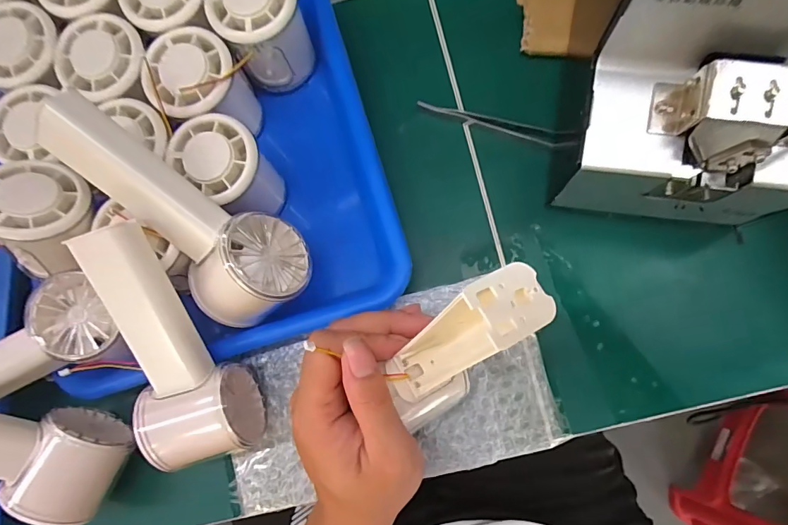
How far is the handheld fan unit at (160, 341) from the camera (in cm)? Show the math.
Edge pixels: (125, 220), (209, 459)
Real size ≈ 15.1 cm
Size in the image = √((209 - 125)² + (459 - 220)²) = 253 px
Focal length ≈ 440 px
Depth = focal length × real size / size in the image = 440 × 15.1 / 253 = 26.3 cm
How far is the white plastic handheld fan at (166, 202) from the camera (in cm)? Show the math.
Edge pixels: (36, 120), (306, 287)
Real size ≈ 18.2 cm
Size in the image = √((306 - 36)² + (287 - 120)²) = 317 px
Depth = focal length × real size / size in the image = 440 × 18.2 / 317 = 25.3 cm
